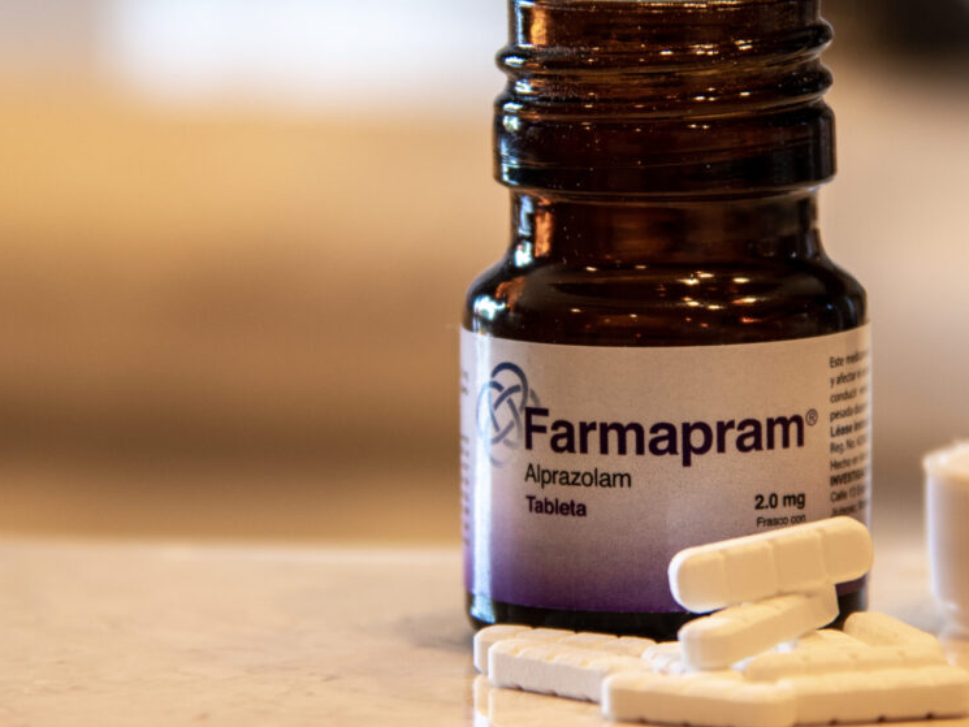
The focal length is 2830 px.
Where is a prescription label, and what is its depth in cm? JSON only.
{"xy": [649, 459], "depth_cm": 22.0}
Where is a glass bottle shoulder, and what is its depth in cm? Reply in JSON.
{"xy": [665, 302], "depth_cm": 22.0}
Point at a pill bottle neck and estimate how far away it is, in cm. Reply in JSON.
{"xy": [662, 228], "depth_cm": 22.3}
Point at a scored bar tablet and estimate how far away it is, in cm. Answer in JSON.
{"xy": [770, 565], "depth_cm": 21.3}
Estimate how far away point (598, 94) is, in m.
0.225
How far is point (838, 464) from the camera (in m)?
0.227
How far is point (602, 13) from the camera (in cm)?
22.4
